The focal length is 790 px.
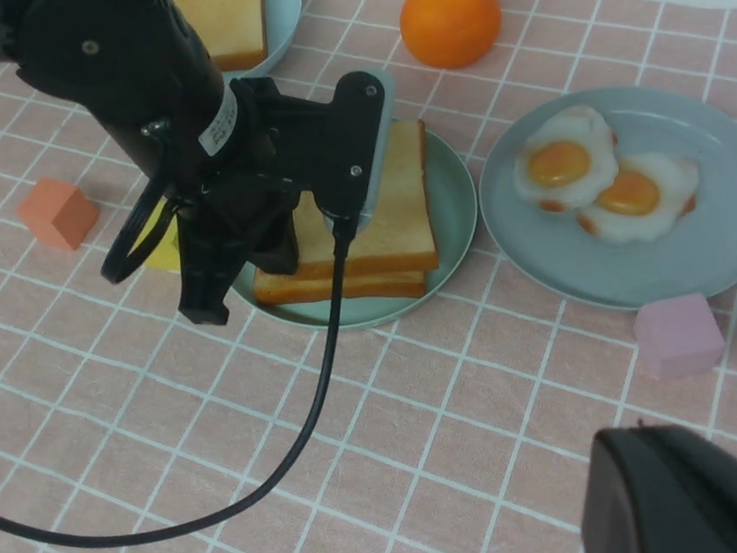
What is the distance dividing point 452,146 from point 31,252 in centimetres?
32.9

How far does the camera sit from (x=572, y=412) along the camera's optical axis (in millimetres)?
469

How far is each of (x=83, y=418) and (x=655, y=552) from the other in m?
0.476

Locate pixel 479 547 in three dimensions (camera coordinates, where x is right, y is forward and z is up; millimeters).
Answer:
(61, 431, -148)

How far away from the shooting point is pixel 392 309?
513mm

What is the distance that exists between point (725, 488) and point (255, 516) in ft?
1.297

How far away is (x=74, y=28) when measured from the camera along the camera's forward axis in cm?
28.5

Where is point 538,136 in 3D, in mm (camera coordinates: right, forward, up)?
(122, 578, 101)

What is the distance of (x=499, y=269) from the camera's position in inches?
20.93

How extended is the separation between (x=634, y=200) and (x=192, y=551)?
35.7cm

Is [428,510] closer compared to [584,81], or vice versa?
[428,510]

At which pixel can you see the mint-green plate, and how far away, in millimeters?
(452, 222), 550 millimeters

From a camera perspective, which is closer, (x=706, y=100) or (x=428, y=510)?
(x=428, y=510)

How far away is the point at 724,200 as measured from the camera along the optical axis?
0.536m

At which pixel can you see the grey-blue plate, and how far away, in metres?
(731, 230), 0.522 metres

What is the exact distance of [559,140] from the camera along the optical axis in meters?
0.570

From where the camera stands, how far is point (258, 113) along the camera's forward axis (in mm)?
375

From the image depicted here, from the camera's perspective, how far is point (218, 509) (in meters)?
0.461

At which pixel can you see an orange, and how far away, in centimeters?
(450, 17), 60.0 centimeters

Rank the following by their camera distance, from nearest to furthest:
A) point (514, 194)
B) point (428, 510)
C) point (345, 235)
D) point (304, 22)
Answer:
point (345, 235)
point (428, 510)
point (514, 194)
point (304, 22)
